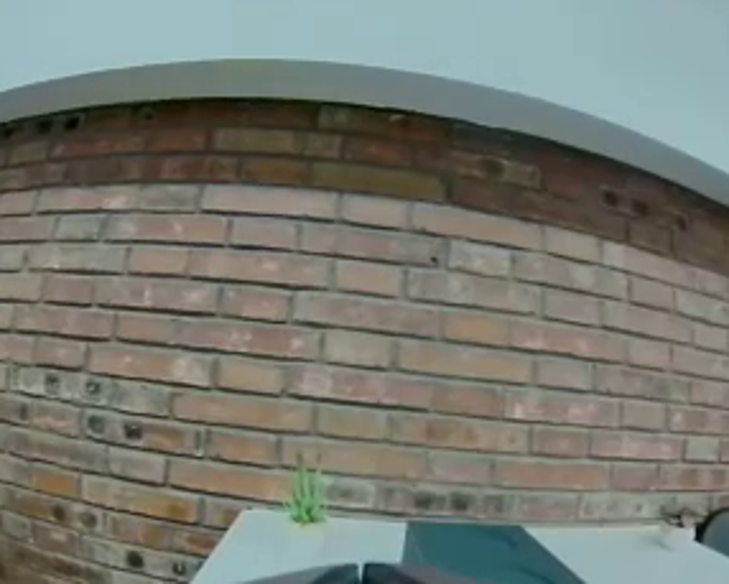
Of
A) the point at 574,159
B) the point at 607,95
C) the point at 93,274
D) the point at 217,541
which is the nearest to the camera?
the point at 217,541

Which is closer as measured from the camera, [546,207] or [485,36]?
[485,36]

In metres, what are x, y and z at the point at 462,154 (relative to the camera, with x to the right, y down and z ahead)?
(0.171, -0.247, 0.676)

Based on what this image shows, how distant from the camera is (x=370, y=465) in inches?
21.92

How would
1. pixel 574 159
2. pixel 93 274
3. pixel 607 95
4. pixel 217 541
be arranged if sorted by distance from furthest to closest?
pixel 574 159 → pixel 93 274 → pixel 607 95 → pixel 217 541

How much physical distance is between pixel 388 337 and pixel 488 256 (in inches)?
8.60

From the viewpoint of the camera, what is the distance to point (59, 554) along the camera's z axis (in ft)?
1.594

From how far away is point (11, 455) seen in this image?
1.712 ft

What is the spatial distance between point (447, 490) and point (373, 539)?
15.2 centimetres

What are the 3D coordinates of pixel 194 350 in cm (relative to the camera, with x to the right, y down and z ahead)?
(-27.3, 8.7, 58.2)

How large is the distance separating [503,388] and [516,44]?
1.818 feet

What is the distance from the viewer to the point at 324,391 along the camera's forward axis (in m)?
0.579

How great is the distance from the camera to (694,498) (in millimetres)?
568

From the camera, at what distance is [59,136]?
657 mm

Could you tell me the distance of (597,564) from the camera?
0.405 m

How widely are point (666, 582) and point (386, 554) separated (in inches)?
15.49

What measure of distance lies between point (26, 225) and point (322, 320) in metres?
0.616

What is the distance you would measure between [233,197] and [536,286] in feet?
1.744

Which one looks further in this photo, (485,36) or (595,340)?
(595,340)

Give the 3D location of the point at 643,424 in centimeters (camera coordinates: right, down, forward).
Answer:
(52.3, 22.3, 59.4)

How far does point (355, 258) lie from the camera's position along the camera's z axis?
0.626 meters

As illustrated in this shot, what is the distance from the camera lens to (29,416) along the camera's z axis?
54.0 centimetres
